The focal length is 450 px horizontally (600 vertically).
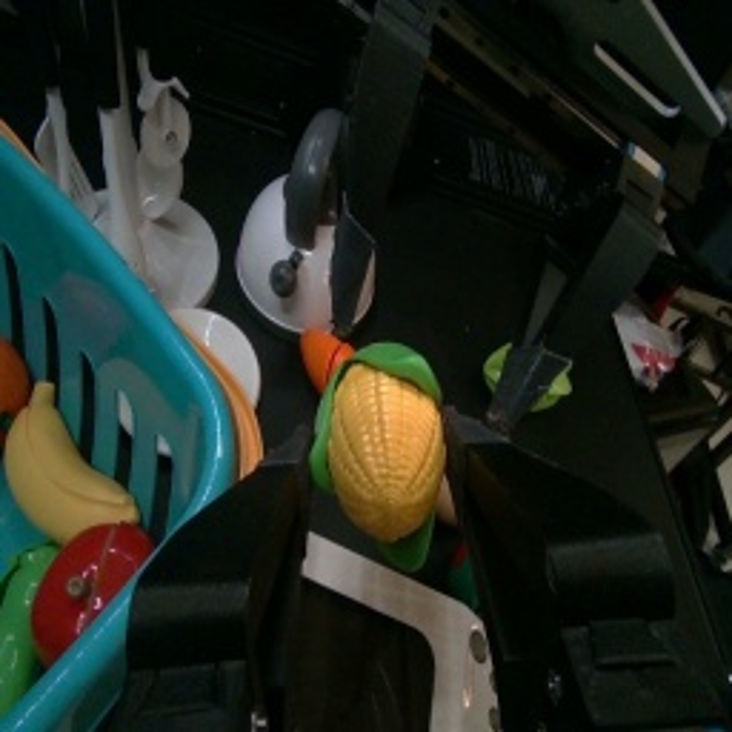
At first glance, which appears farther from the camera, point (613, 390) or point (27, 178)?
point (613, 390)

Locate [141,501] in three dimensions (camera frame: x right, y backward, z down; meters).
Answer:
(-0.113, -0.221, 0.049)

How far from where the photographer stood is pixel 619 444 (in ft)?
1.333

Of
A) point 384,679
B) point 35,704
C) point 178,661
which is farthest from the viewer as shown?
point 384,679

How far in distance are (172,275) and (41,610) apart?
0.196m

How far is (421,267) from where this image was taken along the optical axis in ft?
1.519

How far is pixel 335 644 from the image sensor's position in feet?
0.742

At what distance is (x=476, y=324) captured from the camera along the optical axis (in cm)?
44.1

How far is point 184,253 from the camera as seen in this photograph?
344mm

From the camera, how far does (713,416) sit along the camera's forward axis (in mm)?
823

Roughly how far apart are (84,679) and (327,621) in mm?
135

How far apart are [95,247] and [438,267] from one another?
34.6 centimetres

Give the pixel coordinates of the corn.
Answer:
(390, 447)

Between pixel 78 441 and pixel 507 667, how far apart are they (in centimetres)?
23.9

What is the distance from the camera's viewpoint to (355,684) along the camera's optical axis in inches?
8.65

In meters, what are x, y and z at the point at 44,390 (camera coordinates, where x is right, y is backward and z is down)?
(-0.179, -0.245, 0.008)

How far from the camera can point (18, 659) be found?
0.185m

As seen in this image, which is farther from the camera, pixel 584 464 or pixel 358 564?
pixel 584 464
